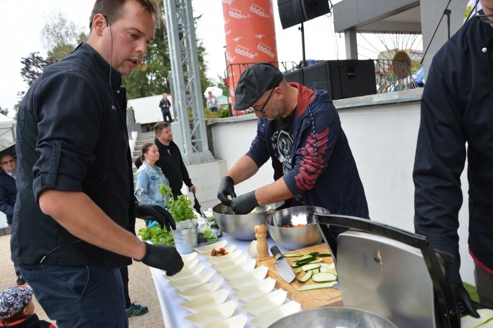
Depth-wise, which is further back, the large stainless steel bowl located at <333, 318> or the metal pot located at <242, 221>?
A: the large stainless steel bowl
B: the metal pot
B
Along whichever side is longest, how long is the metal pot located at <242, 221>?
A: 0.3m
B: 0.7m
A
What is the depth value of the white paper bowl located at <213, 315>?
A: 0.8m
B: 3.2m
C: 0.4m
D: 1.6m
D
